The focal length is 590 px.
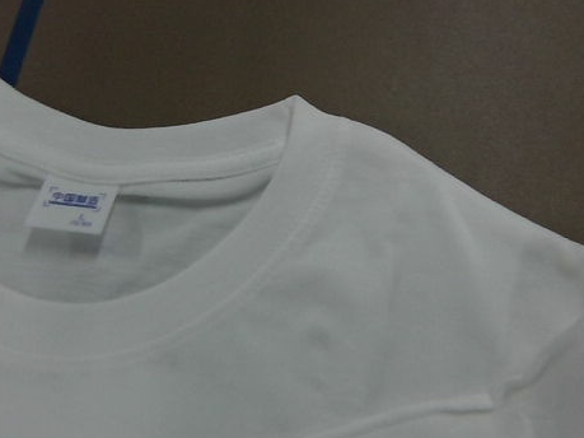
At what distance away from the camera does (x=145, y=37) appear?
0.275 m

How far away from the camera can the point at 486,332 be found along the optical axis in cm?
22.8

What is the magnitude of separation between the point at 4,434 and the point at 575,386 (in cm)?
21.2

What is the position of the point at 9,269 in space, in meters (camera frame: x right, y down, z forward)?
(-0.114, 0.020, 0.242)

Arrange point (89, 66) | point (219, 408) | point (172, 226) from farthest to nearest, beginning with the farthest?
point (89, 66), point (172, 226), point (219, 408)

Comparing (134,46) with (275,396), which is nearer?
(275,396)

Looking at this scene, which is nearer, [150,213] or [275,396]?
[275,396]

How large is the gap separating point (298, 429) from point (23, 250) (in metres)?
0.131

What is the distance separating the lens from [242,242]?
24.2cm

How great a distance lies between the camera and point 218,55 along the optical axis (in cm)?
27.0

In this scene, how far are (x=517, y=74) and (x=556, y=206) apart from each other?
0.211 feet

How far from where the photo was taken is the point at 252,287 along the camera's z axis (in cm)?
23.6

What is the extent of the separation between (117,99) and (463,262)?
167 mm

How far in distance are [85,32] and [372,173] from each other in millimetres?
151

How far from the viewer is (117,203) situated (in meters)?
0.249

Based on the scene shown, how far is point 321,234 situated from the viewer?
0.793 feet

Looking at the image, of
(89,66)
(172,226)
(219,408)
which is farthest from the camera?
(89,66)

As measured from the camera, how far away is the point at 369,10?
0.903 ft

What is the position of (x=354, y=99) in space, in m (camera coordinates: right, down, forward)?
(0.028, -0.053, 0.261)

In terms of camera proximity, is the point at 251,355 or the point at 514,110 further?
the point at 514,110

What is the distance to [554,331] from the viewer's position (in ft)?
0.745

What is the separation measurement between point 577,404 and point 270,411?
0.373 ft

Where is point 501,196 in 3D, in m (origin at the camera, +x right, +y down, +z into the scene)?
(0.088, -0.009, 0.245)
